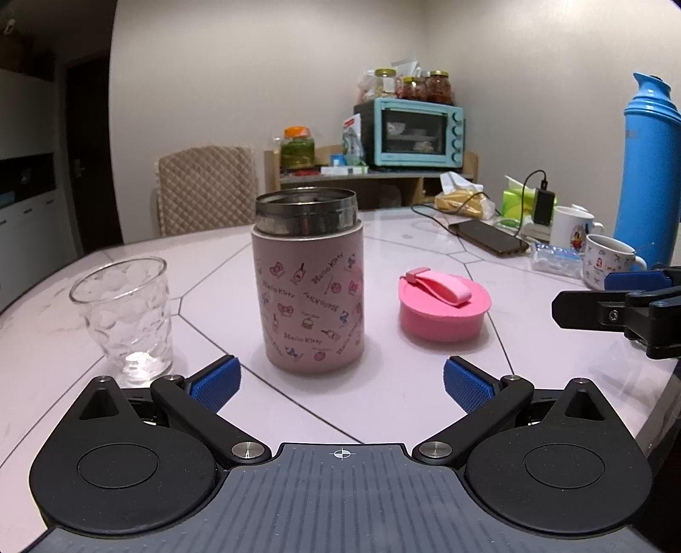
Q1. If you tore the picture into two strips with a vertical tear separating the black phone from the pink Hello Kitty steel jar, which strip would the pink Hello Kitty steel jar be on, the right or left strip?
A1. Left.

Q2. Suppose a light puff of air blows the black phone slightly toward the camera's left. Do the black phone and the pink Hello Kitty steel jar end up closer together or further apart?
A2. Closer together.

